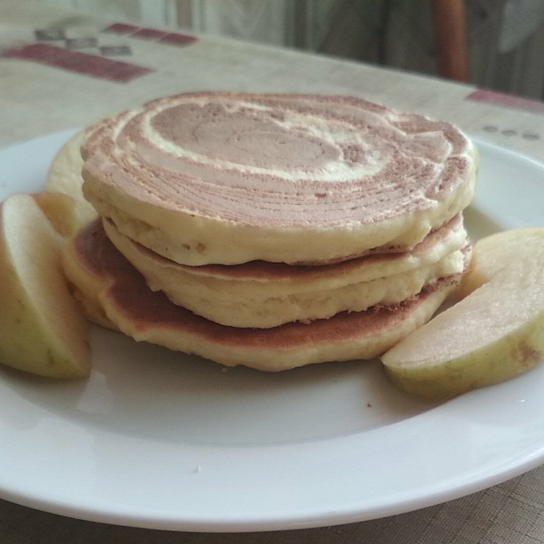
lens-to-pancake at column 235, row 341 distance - 0.276 metres.
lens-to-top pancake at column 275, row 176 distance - 0.289 metres.
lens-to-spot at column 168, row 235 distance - 0.271 metres.
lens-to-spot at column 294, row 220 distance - 0.265 metres.
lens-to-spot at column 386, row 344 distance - 0.280 metres.
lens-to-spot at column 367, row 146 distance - 0.313 metres.
